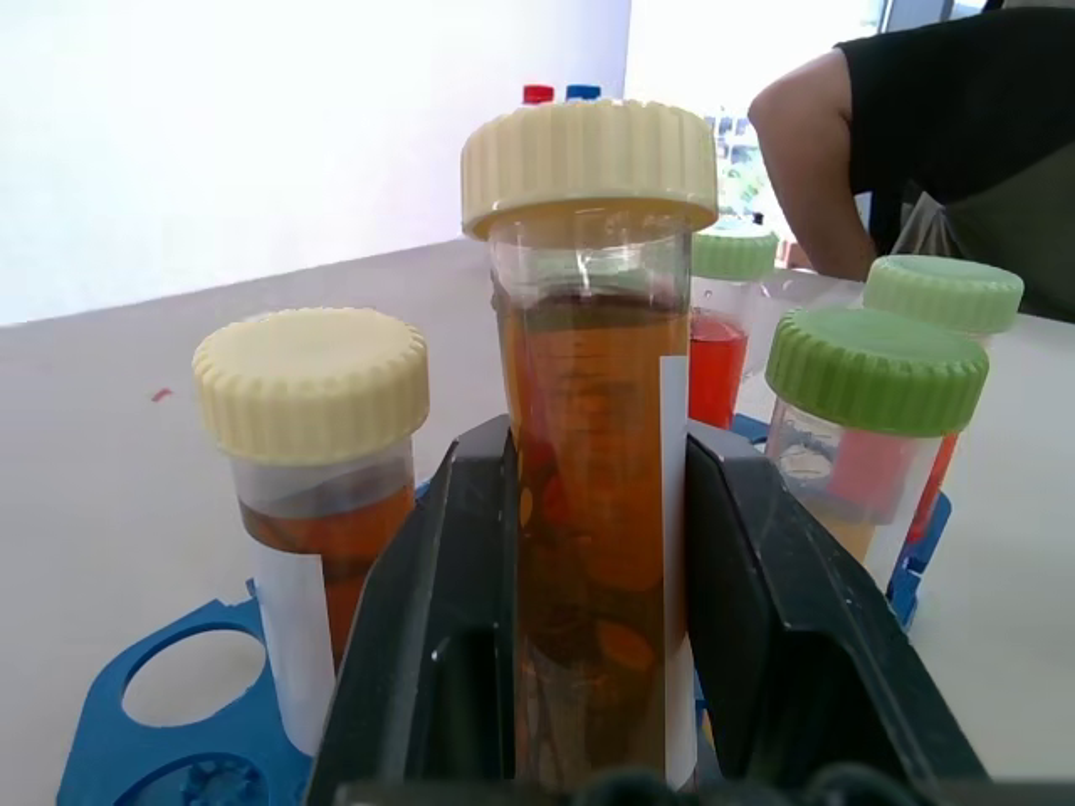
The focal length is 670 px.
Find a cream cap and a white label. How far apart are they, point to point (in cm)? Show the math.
Cream cap: at (314, 385), depth ~ 9.8 cm
White label: at (289, 580), depth ~ 11.3 cm
Gap in the image plane ~ 3.4 cm
Depth gap = 11.3 - 9.8 = 1.5 cm
Total distance = sqrt(gap in the image plane**2 + depth gap**2) = sqrt(3.4**2 + 1.5**2) = 3.7 cm
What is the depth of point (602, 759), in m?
0.090
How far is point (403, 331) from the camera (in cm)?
11.6
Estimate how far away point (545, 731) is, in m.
0.093
